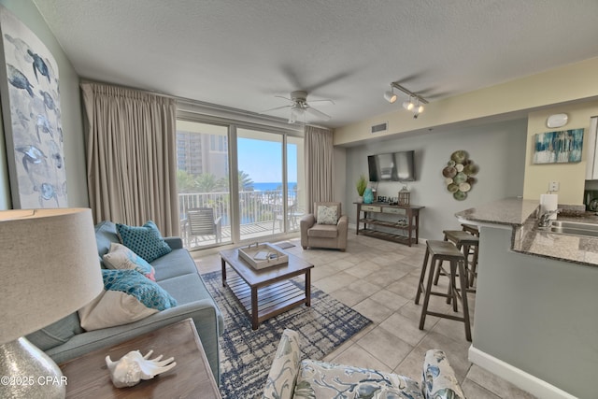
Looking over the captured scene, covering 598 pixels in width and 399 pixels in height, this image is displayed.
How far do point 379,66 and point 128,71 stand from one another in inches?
110

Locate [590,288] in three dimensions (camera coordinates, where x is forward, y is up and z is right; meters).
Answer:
(1.14, -0.47, 1.56)

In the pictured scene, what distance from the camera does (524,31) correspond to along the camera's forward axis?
175cm

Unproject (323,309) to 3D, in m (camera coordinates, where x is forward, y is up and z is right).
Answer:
(2.12, -1.09, 0.25)

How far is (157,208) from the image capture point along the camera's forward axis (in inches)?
120

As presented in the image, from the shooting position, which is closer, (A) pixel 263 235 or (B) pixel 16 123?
(B) pixel 16 123

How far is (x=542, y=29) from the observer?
5.67 ft

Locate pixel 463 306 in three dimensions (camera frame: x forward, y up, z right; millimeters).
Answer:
(1673, -832, 1288)

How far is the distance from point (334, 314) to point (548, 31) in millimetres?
3014

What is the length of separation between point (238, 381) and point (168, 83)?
321 centimetres

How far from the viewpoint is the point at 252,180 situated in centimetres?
434

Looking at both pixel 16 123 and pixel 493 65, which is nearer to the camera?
pixel 16 123

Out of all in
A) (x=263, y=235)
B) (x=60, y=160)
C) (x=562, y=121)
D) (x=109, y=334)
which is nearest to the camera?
(x=109, y=334)

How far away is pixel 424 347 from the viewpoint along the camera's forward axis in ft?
5.41

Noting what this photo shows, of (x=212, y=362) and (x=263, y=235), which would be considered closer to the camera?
(x=212, y=362)

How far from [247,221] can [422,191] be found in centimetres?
364

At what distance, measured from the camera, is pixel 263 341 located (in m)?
1.72

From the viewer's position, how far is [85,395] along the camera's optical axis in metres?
0.70

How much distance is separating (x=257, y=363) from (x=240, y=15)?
2545mm

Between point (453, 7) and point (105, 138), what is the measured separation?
3.71 metres

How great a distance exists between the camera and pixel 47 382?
58 cm

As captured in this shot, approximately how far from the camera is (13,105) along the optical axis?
1116 millimetres

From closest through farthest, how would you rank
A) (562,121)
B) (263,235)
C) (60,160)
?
(60,160) < (562,121) < (263,235)
